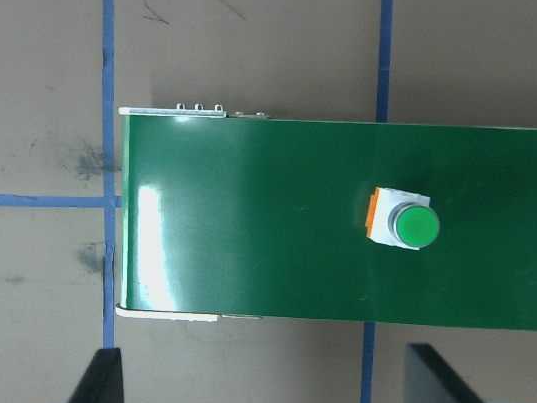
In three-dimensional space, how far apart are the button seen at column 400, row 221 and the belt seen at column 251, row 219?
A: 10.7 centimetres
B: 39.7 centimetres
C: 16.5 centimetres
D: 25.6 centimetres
A
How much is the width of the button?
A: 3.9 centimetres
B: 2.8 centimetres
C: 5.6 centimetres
B
